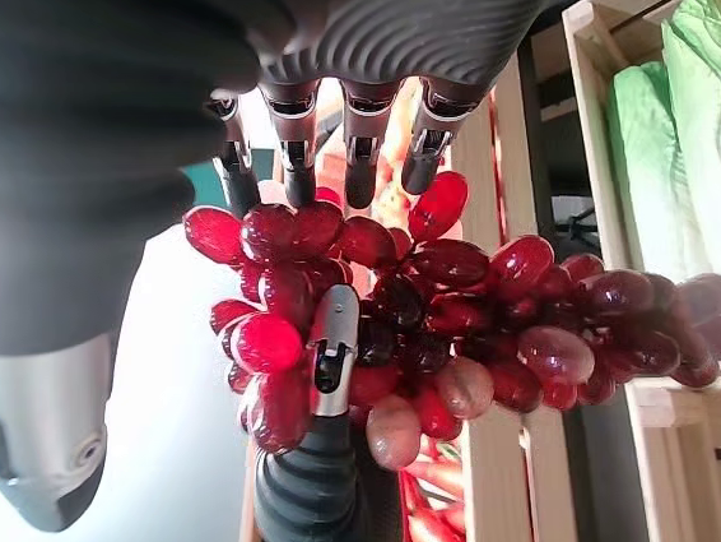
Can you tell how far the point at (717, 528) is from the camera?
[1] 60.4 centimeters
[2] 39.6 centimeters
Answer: [2]
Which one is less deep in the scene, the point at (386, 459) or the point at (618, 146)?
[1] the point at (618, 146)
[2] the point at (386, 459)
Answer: [2]
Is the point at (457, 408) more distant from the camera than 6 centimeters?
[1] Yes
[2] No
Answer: [1]
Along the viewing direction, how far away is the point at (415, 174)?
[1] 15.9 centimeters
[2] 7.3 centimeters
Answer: [1]
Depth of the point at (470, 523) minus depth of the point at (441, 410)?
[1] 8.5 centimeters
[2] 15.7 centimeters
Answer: [2]
